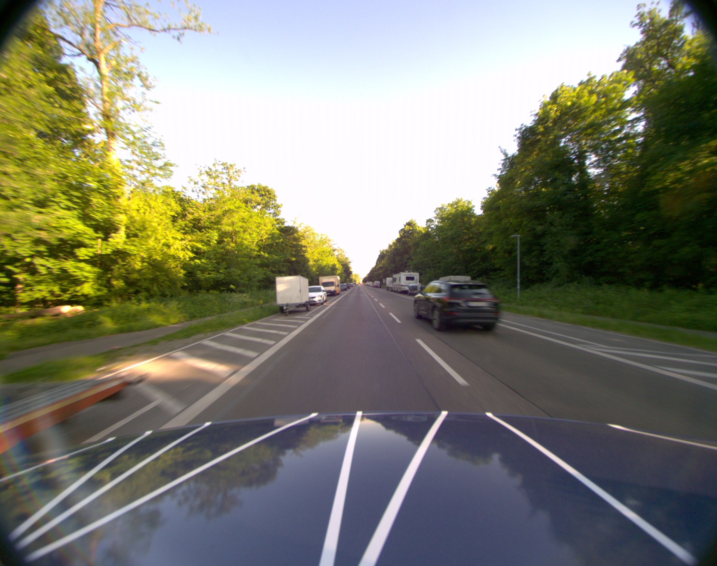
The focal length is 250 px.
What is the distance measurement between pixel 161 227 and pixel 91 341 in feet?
35.8

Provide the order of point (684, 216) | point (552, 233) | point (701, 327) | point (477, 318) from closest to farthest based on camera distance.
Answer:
1. point (477, 318)
2. point (701, 327)
3. point (684, 216)
4. point (552, 233)

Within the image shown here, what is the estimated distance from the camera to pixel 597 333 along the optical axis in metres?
8.35

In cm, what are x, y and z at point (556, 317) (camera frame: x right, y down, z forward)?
(853, 136, 1092)

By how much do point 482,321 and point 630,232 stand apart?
19.5m

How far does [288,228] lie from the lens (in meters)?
39.1

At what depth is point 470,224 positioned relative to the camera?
37.9 metres

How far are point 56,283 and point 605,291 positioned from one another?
31435 millimetres

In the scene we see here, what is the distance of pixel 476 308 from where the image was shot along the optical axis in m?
5.57

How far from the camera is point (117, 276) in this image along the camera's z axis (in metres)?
13.8

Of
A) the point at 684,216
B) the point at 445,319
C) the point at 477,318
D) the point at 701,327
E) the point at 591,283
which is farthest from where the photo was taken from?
the point at 591,283

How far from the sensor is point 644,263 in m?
15.5

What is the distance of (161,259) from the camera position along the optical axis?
1568 cm

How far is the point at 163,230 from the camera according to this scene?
61.6ft

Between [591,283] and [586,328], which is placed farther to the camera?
[591,283]

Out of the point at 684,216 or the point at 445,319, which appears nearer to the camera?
the point at 445,319

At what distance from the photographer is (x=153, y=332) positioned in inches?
415

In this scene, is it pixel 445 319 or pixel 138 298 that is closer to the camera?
pixel 445 319

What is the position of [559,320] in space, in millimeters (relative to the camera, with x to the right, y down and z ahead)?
(8426, 1480, 10651)

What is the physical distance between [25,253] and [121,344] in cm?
963

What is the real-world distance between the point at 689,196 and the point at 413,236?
60898mm

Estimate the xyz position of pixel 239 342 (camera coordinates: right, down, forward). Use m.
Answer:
(-3.73, 1.75, 7.83)

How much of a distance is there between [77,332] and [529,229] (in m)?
29.8
